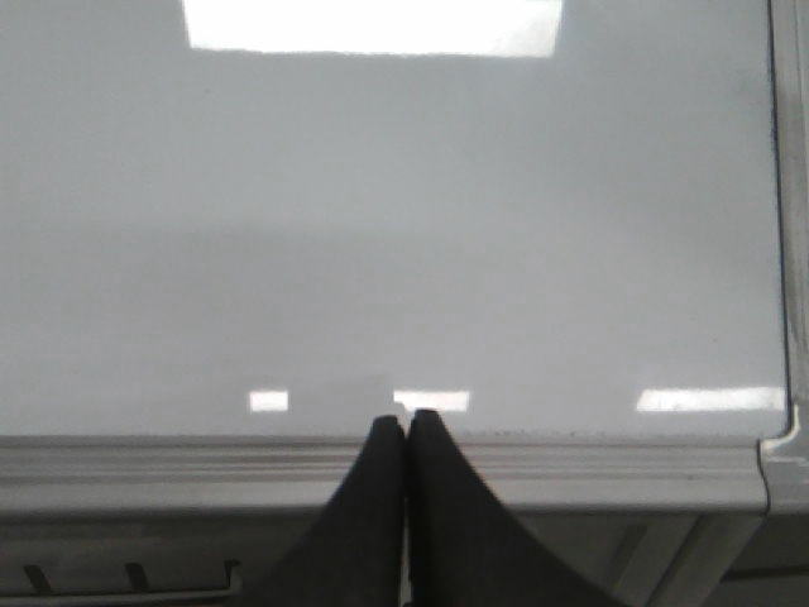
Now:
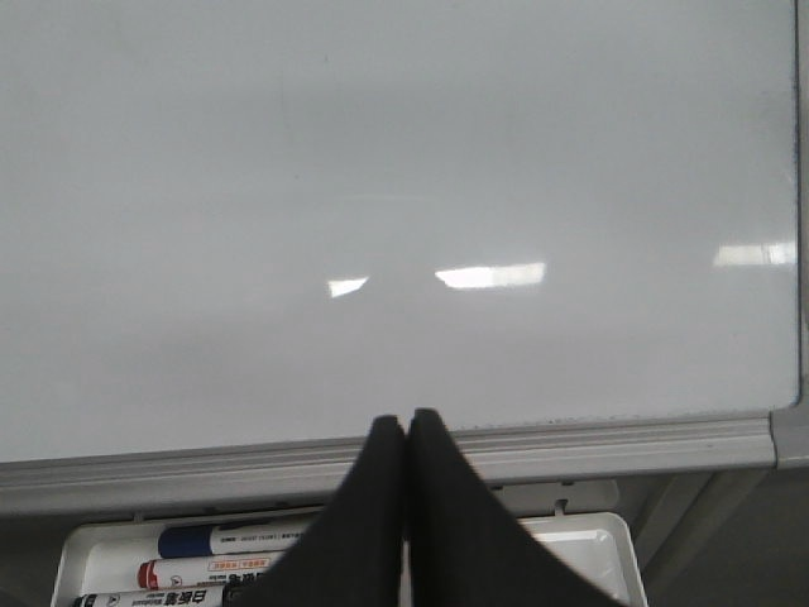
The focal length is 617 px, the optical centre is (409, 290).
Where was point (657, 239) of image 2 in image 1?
[627, 219]
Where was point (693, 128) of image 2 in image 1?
[665, 100]
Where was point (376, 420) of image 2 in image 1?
on the gripper
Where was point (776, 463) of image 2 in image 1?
[768, 506]
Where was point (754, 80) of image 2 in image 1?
[728, 58]
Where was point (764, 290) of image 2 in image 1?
[745, 290]
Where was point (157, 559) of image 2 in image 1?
out of view
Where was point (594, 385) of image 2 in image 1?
[550, 391]
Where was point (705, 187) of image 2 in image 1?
[679, 166]
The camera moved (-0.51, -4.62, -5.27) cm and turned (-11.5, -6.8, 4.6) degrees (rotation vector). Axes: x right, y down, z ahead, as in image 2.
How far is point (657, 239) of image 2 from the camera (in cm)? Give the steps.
Same point in image 1: (627, 219)
Lens distortion: small
Corrected for the turn = (627, 219) rotated by (11.5, 6.8, -4.6) degrees = (714, 59)
Disparity in y = 59 - 239 = -180 px
Pixels from centre = 59 - 290 = -231 px
Depth = (focal length * move down - pixels from centre * move ahead) / disparity = (617 * (-4.62) - (-231) * (-5.27)) / (-180) = (-2850.54 - 1217.37) / (-180) = -4067.91 / (-180) = 22.6 cm
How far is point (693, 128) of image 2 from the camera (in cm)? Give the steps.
Same point in image 1: (665, 100)
Lens distortion: small
Corrected for the turn = (665, 100) rotated by (11.5, 6.8, -4.6) degrees = (762, -91)
Disparity in y = -91 - 128 = -219 px
Pixels from centre = -91 - 290 = -381 px
Depth = (focal length * move down - pixels from centre * move ahead) / disparity = (617 * (-4.62) - (-381) * (-5.27)) / (-219) = (-2850.54 - 2007.87) / (-219) = -4858.41 / (-219) = 22.2 cm
